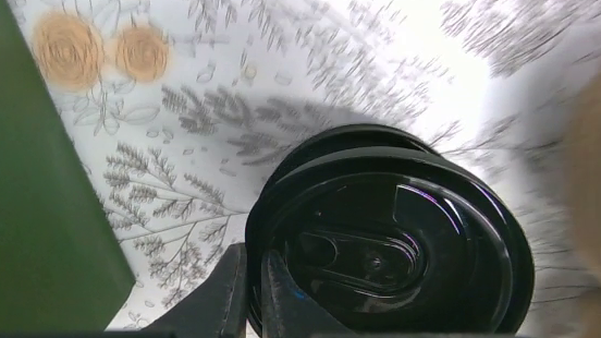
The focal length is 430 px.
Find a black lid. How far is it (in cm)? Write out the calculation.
Pixel: (387, 231)
Edge pixels: (246, 229), (519, 228)
Size in the image = sqrt((519 - 246)**2 + (229 - 228)**2) = 273 px
True size ~ 8.0 cm
Depth = focal length * true size / size in the image = 430 * 8.0 / 273 = 12.6 cm
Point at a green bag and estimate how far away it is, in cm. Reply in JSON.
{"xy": [21, 253], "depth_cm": 17.6}
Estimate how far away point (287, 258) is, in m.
0.139
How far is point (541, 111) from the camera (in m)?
0.200
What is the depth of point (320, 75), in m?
0.209
